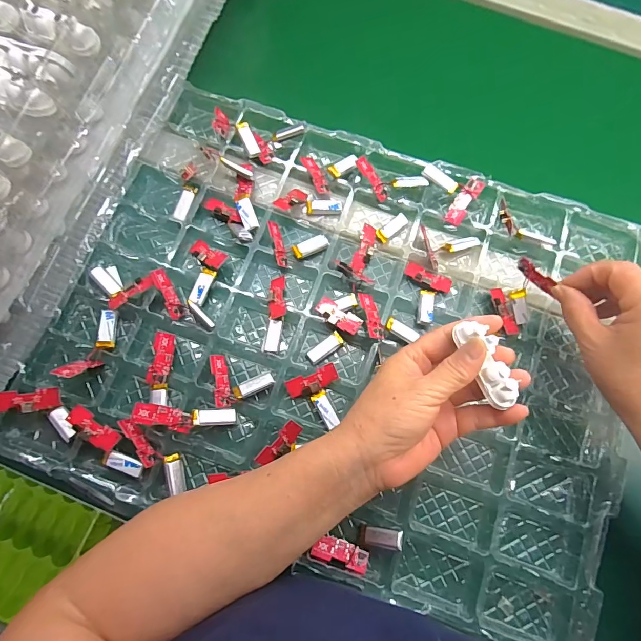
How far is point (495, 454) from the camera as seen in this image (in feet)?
1.055

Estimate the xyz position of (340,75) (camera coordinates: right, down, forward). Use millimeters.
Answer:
(32, -358, 614)

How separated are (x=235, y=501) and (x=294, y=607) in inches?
2.98

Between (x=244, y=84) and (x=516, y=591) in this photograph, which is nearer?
(x=516, y=591)

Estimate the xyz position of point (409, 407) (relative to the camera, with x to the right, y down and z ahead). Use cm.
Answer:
(5.5, 5.5, 24.1)

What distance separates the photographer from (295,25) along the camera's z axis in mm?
554

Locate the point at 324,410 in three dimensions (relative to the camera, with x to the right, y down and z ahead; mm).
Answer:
(4, 76, 325)

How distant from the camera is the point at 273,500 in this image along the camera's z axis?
0.245 metres

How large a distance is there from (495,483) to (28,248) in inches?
16.95

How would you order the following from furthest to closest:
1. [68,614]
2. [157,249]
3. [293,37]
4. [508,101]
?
[508,101] → [293,37] → [157,249] → [68,614]

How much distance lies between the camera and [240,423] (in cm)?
32.5

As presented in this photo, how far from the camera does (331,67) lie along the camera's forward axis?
0.605m

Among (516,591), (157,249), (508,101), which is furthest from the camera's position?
(508,101)

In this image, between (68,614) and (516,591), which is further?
(516,591)

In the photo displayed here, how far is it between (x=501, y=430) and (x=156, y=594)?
0.278 metres

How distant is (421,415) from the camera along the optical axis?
24.2 centimetres

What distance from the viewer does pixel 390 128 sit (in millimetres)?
683

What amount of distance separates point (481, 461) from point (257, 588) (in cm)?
19.8

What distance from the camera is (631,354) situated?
253 mm

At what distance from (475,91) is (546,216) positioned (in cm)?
35.6

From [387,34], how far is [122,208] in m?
0.450

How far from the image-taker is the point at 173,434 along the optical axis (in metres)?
0.313

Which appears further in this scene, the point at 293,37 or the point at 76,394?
the point at 293,37
